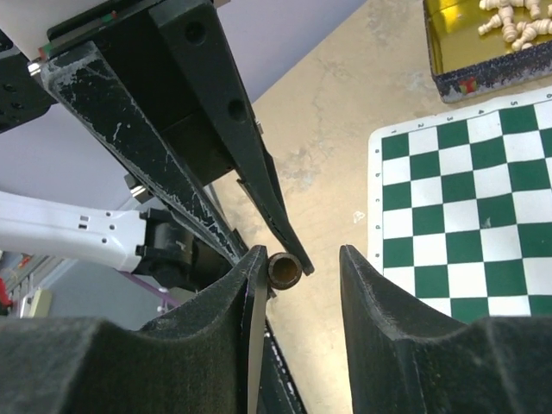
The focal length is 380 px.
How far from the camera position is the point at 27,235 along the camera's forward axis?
405 mm

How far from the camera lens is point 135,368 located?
39 millimetres

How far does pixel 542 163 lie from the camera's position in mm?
380

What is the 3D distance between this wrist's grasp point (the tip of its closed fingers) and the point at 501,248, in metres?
0.317

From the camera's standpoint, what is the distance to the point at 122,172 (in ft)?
2.488

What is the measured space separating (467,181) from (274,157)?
1.004ft

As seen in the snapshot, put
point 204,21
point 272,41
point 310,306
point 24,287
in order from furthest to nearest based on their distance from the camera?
point 24,287
point 272,41
point 310,306
point 204,21

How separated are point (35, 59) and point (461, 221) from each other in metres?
0.403

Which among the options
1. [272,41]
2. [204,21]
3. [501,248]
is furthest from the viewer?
[272,41]

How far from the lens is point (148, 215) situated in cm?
47.7

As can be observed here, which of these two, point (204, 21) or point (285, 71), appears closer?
point (204, 21)

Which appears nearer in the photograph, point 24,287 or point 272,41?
point 272,41

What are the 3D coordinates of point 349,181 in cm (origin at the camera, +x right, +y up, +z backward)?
(10.3, 3.5, -51.6)

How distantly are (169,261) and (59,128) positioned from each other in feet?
1.150

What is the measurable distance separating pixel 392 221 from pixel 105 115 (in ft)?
1.245

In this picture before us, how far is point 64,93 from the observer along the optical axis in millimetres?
134

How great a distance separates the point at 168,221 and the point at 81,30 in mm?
363

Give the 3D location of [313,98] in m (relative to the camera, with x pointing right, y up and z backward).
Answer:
(0.063, 0.179, -0.621)

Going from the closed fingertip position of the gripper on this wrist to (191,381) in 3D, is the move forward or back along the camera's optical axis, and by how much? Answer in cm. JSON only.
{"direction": "back", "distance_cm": 9.4}

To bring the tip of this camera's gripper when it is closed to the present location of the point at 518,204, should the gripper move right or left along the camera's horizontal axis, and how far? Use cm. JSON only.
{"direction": "right", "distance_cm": 24.8}

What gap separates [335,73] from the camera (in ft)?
2.015

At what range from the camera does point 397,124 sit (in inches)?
19.90

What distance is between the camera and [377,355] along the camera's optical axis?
63 mm

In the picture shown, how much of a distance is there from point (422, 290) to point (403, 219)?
0.294 ft

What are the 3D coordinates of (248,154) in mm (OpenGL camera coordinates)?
(-11, 22, -162)

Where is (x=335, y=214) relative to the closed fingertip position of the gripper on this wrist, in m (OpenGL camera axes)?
(0.070, 0.008, -0.360)
